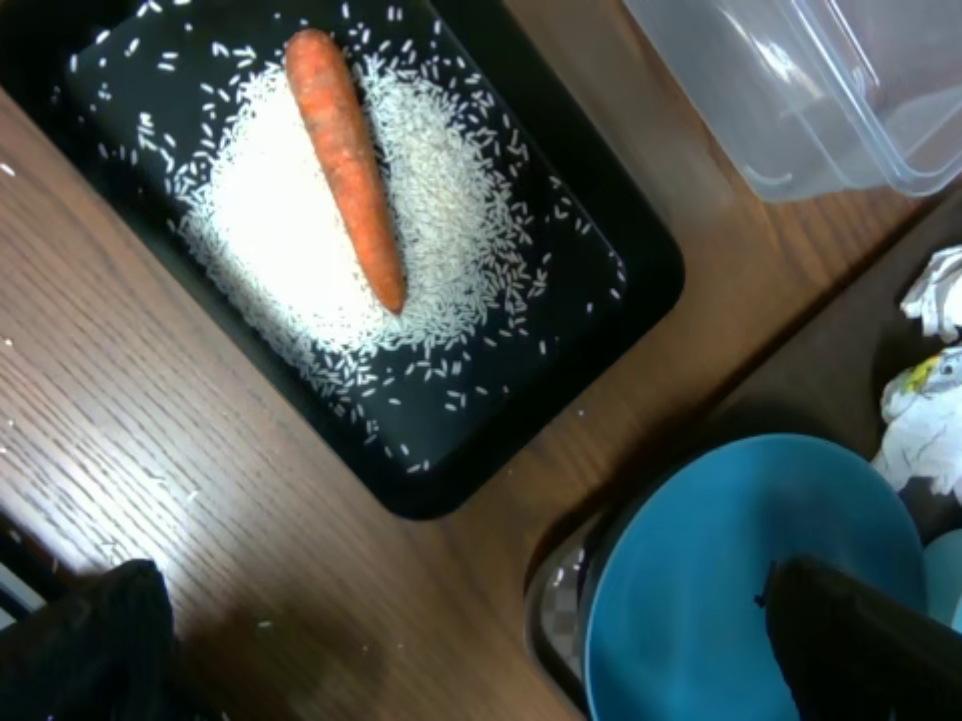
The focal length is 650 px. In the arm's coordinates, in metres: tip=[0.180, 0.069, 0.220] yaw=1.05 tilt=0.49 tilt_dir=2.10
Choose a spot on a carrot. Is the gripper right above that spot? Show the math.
Carrot: pixel (319, 73)
Where the gripper would land: (339, 416)
Error right in the image ≈ -0.011 m
Error up in the image ≈ 0.152 m
Image right, in the arm's axes = (cos(yaw), sin(yaw)) = (cos(1.05), sin(1.05)) = (0.498, 0.867)
Image up, in the arm's axes = (-sin(yaw), cos(yaw)) = (-0.867, 0.498)
Move = error right × image right + error up × image up = -0.011 × (0.498, 0.867) + 0.152 × (-0.867, 0.498) = (-0.137, 0.066) m
New position = tip + move = (0.180, 0.069) + (-0.137, 0.066) = (0.043, 0.135) m
Length of the move = √((-0.137)² + 0.066²) = 0.152 m
Lined up (within 0.02 m)? 0.152 ≥ 0.02, so no
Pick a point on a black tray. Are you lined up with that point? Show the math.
Black tray: pixel (622, 257)
Where the gripper would land: (339, 416)
Error right in the image ≈ 0.145 m
Error up in the image ≈ 0.081 m
Image right, in the arm's axes = (cos(yaw), sin(yaw)) = (cos(1.05), sin(1.05)) = (0.498, 0.867)
Image up, in the arm's axes = (-sin(yaw), cos(yaw)) = (-0.867, 0.498)
Move = error right × image right + error up × image up = 0.145 × (0.498, 0.867) + 0.081 × (-0.867, 0.498) = (0.002, 0.166) m
New position = tip + move = (0.180, 0.069) + (0.002, 0.166) = (0.182, 0.235) m
Length of the move = √(0.002² + 0.166²) = 0.166 m
Lined up (within 0.02 m)? 0.166 ≥ 0.02, so no
